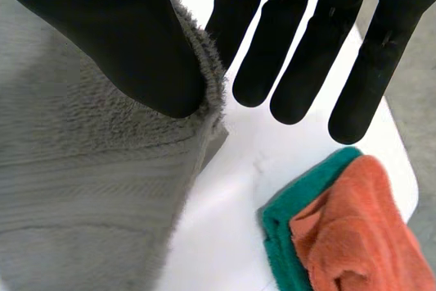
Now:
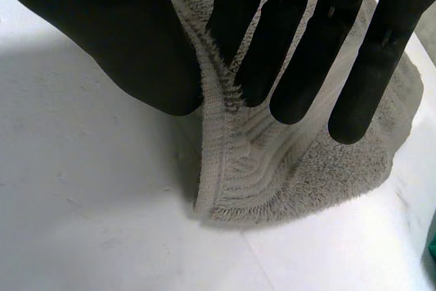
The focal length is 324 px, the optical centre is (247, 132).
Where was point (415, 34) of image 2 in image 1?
[357, 28]
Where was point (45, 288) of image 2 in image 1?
out of view
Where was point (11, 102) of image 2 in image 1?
out of view
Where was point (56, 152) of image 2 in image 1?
out of view
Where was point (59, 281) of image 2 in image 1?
out of view
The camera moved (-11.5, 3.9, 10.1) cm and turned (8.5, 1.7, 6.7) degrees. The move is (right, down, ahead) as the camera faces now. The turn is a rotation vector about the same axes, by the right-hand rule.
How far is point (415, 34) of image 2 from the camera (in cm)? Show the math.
Match in image 1: (357, 28)
Lens distortion: small
Without the rotation = (357, 28) rotated by (-8.5, -1.7, -6.7) degrees = (333, 69)
Shift in x = 333 − 415 = -82 px
Pixels from centre = 333 − 247 = 86 px
Depth = (focal length × move right − pixels from centre × move ahead) / shift = (324 × (-11.5) − 86 × 10.1) / (-82) = (-3726 − 868.6) / (-82) = -4594.6 / (-82) = 56.0 cm
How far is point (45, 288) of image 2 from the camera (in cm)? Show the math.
Match in image 1: out of view, so can't triangulate
Depth by eye ≈ 9.0 cm
